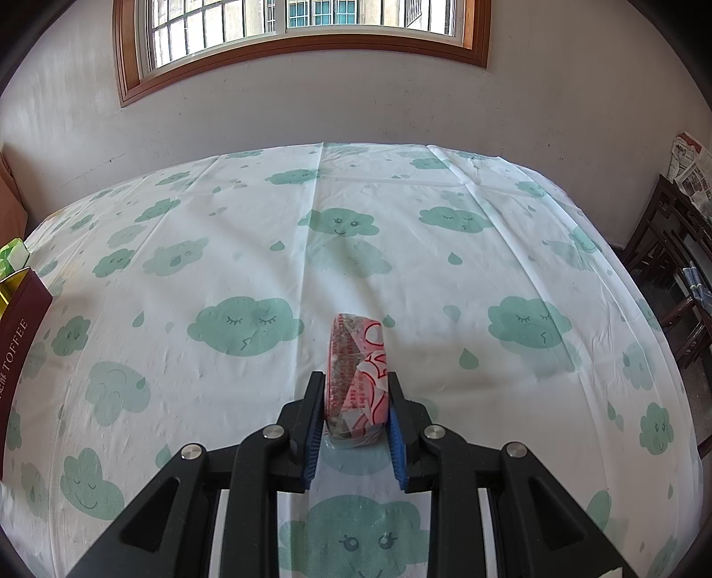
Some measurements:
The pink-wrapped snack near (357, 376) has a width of 2.3 cm.
